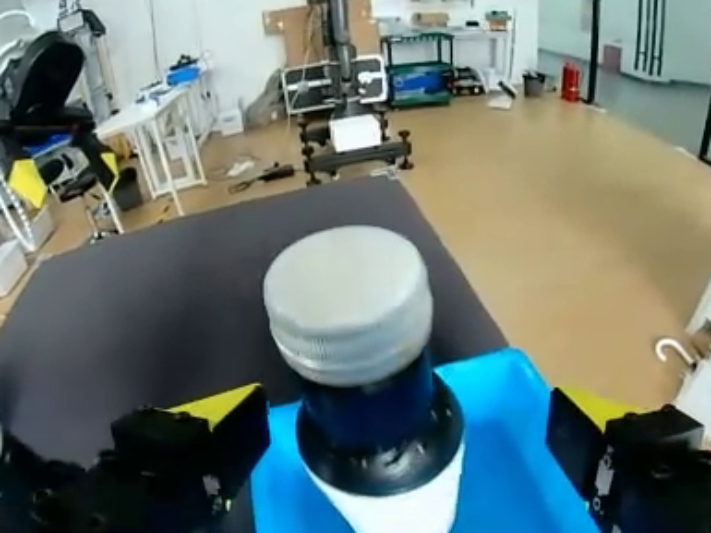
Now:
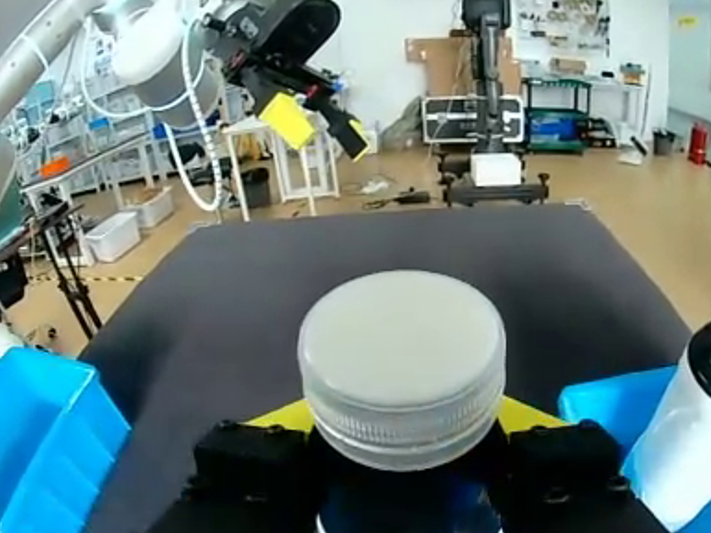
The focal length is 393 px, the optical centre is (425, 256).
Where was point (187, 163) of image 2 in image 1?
[55, 179]
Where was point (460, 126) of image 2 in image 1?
[321, 92]
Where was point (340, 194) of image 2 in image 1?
[207, 181]
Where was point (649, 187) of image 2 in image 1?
[520, 129]
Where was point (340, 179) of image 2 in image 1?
[206, 166]
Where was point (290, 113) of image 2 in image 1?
[30, 174]
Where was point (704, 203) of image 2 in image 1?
[579, 140]
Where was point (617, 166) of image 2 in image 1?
[487, 112]
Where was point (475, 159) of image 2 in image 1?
[333, 125]
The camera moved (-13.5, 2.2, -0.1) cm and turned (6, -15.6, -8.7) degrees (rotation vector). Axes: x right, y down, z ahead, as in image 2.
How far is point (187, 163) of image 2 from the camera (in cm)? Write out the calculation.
Same point in image 1: (55, 179)
Lens distortion: too large to triangulate
Estimated depth ≈ 227.5 cm
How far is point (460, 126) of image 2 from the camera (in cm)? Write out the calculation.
Same point in image 1: (321, 92)
Lens distortion: too large to triangulate
Estimated depth ≈ 343.7 cm
